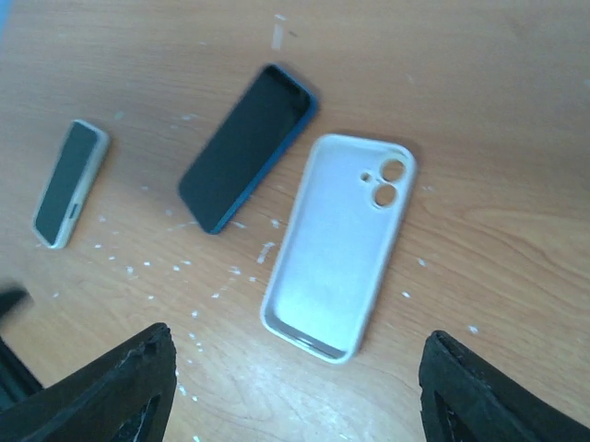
what is distance between the white phone case located at 323,290 and the blue phone located at 277,106
a. 0.15 meters
b. 0.31 meters

a

What is the real-world size of the white phone case located at 323,290 at its longest?
a. 0.31 meters
b. 0.08 meters
c. 0.15 meters
d. 0.62 meters

c

What would a ruler say the blue phone is, lengthwise?
a. 0.44 meters
b. 0.15 meters
c. 0.76 meters
d. 0.25 meters

b

